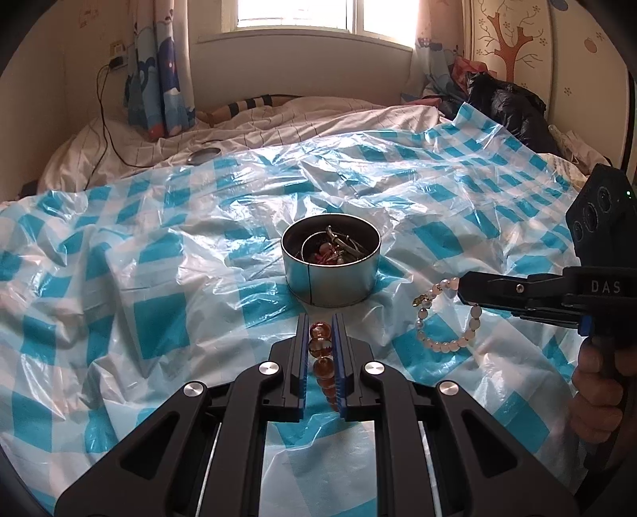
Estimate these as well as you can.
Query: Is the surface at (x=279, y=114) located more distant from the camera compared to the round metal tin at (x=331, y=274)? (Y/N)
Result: Y.
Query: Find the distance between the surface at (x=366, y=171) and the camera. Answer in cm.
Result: 45.9
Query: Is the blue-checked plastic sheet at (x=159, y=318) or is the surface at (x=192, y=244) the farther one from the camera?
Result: surface at (x=192, y=244)
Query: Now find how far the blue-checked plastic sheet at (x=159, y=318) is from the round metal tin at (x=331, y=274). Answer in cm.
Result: 16.5
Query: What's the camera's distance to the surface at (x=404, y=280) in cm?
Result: 23.9
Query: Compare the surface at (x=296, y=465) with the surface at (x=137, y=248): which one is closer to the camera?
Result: surface at (x=296, y=465)
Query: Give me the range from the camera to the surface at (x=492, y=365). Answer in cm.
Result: 15.4
